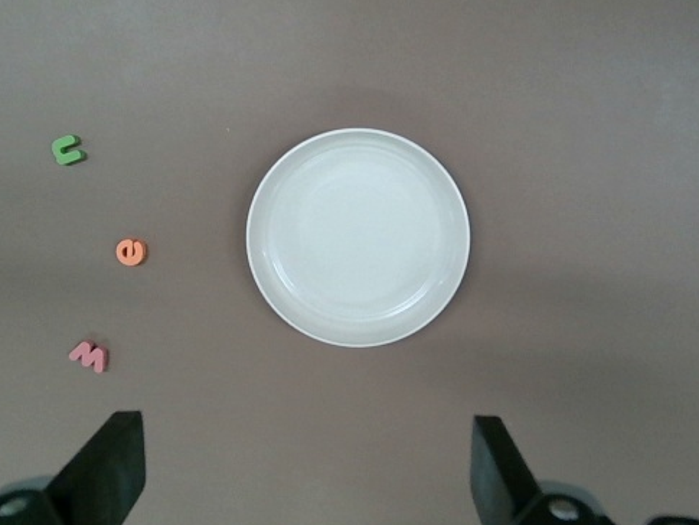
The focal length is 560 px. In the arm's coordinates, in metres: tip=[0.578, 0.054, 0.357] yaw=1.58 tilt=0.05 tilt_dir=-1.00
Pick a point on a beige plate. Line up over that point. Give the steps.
Beige plate: pixel (359, 237)
Spot straight below the gripper: (351, 233)
Offset right in the image ≈ 0.007 m
Offset up in the image ≈ -0.003 m
Image right, in the arm's axes = (cos(yaw), sin(yaw)) = (cos(1.58), sin(1.58)) = (-0.009, 1.000)
Image up, in the arm's axes = (-sin(yaw), cos(yaw)) = (-1.000, -0.009)
Move = offset right * image right + offset up * image up = 0.007 * (-0.009, 1.000) + (-0.003) * (-1.000, -0.009) = (0.003, 0.007) m
New position = tip + move = (0.578, 0.054) + (0.003, 0.007) = (0.581, 0.061) m
Length of the move = sqrt(0.003^2 + 0.007^2) = 0.008 m
Already lined up (within 0.02 m)? 0.008 < 0.02, so yes
